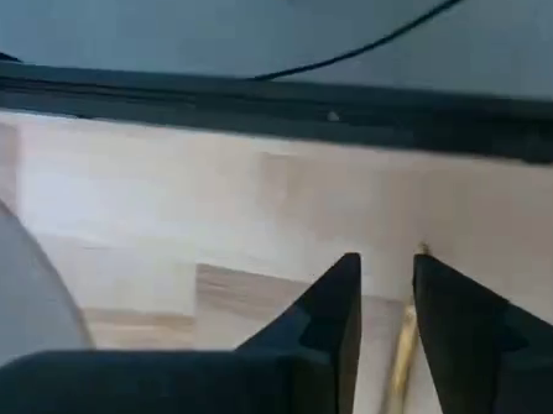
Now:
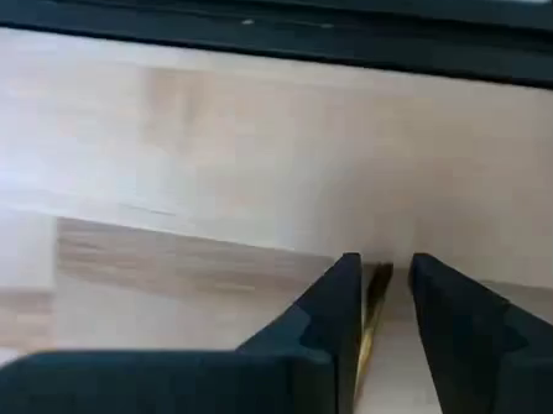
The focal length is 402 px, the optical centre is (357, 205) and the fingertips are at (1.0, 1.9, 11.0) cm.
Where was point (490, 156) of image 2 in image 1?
[531, 224]
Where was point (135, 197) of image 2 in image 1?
[253, 250]
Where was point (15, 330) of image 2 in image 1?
[167, 343]
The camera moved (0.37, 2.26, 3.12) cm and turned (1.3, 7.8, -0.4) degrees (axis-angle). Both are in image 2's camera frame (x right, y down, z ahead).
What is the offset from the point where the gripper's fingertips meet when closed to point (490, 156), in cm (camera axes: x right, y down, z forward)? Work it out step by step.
Match in image 1: (531, 224)
Lens distortion: small
With the camera's turn undone = (531, 224) rotated by (-1.3, -7.8, 0.4) degrees = (469, 233)
Parallax in y = 233 - 156 = 77 px
Pixels from centre = 233 - 205 = 28 px
Depth = (focal length × move down - pixels from centre × move ahead) / parallax = (402 × 2.26 - 28 × 3.12) / 77 = (908.52 - 87.36) / 77 = 821.16 / 77 = 10.7 cm
Right of the camera = (x - centre x) × depth / focal length = (490 - 357) × 10.7 / 402 = 3.5 cm
Down from the camera = (y - centre y) × depth / focal length = (156 - 205) × 10.7 / 402 = -1.3 cm
From the fingertips = (right, down, depth) - fingertips = (3.5, -1.3, 10.7) - (1.0, 1.9, 11.0) = (2.5, -3.2, -0.3) cm
Between the fingers? no
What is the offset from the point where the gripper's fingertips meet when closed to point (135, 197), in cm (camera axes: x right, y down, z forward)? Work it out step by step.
Match in image 1: (253, 250)
Lens distortion: small
With the camera's turn undone = (253, 250) rotated by (-1.3, -7.8, 0.4) degrees = (191, 261)
Parallax in y = 261 - 197 = 64 px
Pixels from centre = 261 - 205 = 56 px
Depth = (focal length × move down - pixels from centre × move ahead) / parallax = (402 × 2.26 - 56 × 3.12) / 64 = (908.52 - 174.72) / 64 = 733.8 / 64 = 11.5 cm
Right of the camera = (x - centre x) × depth / focal length = (135 - 357) × 11.5 / 402 = -6.4 cm
Down from the camera = (y - centre y) × depth / focal length = (197 - 205) × 11.5 / 402 = -0.2 cm
From the fingertips = (right, down, depth) - fingertips = (-6.4, -0.2, 11.5) - (1.0, 1.9, 11.0) = (-7.4, -2.1, 0.5) cm
Between the fingers? no
